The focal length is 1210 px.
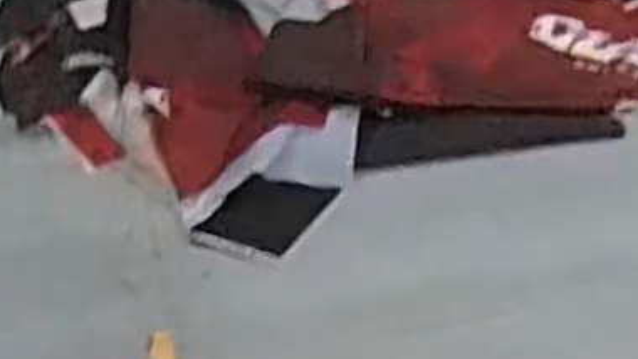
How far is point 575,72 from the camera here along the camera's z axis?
0.775 metres

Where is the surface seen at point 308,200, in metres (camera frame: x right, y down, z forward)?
(-0.006, 0.012, 0.671)

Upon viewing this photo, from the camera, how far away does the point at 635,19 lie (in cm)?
83.2

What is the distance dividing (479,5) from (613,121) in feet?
0.442

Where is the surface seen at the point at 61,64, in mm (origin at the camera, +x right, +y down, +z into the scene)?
(-162, -72, 773)

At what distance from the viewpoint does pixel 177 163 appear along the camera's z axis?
0.668 m

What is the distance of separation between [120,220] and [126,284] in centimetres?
5.3

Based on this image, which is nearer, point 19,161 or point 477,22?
point 19,161

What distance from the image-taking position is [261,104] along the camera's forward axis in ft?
2.280

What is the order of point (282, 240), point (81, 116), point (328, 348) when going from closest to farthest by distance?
1. point (328, 348)
2. point (282, 240)
3. point (81, 116)

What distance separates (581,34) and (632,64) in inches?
1.72

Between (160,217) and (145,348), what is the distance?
10.0 centimetres

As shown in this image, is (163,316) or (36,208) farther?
(36,208)

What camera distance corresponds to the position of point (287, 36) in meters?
0.764

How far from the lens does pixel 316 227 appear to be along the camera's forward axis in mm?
662

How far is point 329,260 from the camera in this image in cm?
64.5

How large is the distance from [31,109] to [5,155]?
1.60 inches

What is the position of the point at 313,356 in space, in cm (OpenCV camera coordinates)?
(-0.3, 8.6, 58.8)

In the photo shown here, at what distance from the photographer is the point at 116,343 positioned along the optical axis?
0.586 metres

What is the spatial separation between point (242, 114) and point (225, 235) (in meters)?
0.072

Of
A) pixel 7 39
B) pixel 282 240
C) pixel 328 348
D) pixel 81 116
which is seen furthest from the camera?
pixel 7 39

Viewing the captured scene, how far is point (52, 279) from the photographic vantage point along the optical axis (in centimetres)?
62.1

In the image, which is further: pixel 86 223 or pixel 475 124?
pixel 475 124
